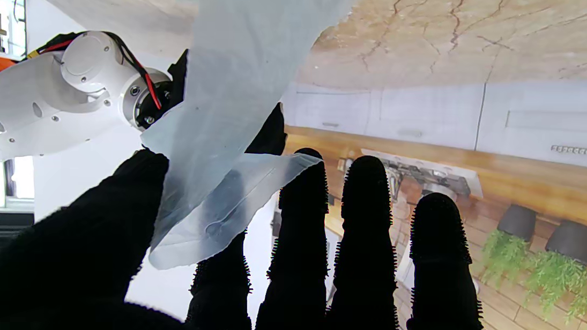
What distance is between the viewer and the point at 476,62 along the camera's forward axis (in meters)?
0.421

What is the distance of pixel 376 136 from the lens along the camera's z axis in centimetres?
83.8

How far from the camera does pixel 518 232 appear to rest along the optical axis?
47.9cm

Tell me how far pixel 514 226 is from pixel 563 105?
20.1 cm

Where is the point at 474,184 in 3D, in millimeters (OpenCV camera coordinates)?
(354, 38, 571)

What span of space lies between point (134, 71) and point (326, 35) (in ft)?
0.820

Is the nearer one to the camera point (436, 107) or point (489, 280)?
point (489, 280)

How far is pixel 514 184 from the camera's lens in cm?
50.2

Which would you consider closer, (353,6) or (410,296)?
(353,6)

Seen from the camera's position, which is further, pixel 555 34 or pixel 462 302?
pixel 555 34

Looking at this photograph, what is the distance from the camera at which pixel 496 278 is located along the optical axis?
1.606 ft

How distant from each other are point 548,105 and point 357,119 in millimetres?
491

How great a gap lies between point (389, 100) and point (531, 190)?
413 mm

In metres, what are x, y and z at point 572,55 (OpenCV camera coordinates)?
(0.308, -0.121, 0.326)

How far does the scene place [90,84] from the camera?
0.357 metres

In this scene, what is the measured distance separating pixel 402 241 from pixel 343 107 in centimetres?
46.6

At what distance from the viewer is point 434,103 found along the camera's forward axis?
0.672 meters

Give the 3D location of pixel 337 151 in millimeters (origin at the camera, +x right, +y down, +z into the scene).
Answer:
(148, -42, 977)

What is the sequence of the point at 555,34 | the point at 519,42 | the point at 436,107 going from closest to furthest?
the point at 555,34 → the point at 519,42 → the point at 436,107

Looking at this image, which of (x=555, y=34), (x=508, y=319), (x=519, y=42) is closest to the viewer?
(x=555, y=34)

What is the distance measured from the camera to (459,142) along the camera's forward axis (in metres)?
0.610

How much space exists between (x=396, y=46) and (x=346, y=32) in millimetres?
74

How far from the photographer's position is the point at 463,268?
0.103 metres
